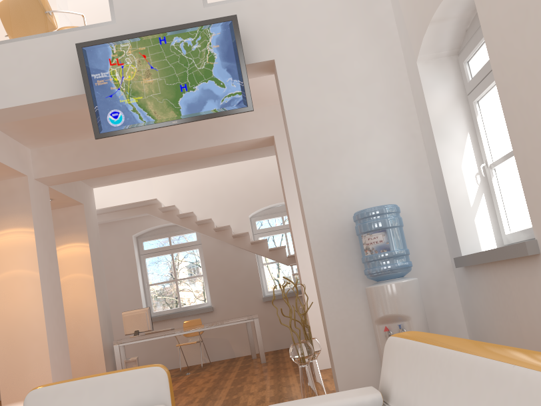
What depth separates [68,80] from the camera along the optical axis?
17.1 ft

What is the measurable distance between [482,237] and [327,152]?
1435 millimetres

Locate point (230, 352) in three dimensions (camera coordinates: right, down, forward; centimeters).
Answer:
(-76, 280, 1106)

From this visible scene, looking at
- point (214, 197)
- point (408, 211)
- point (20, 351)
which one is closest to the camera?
point (408, 211)

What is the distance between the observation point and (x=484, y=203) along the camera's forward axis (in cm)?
471

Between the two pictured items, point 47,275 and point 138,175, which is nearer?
point 47,275

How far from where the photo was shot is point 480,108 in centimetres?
471

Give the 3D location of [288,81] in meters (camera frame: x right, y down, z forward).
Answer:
(0.15, -1.06, 5.20)

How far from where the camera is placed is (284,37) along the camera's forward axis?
17.3ft

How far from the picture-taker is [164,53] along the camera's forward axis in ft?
16.5

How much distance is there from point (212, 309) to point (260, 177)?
8.88 ft

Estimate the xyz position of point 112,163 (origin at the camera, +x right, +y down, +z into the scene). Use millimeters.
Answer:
(-2037, -508, 7598)

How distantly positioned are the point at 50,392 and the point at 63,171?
4.42m

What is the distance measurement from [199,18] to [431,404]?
13.6ft

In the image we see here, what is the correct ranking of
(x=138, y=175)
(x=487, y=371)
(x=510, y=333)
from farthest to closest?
(x=138, y=175), (x=510, y=333), (x=487, y=371)

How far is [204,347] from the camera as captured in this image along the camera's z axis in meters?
10.4

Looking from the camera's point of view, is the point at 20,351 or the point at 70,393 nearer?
the point at 70,393

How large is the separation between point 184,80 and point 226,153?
3.05 m

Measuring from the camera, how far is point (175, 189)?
11.6 metres

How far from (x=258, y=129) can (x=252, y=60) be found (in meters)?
2.45

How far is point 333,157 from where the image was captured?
509cm

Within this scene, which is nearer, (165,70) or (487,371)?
(487,371)

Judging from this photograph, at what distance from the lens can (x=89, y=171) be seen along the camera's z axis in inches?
304
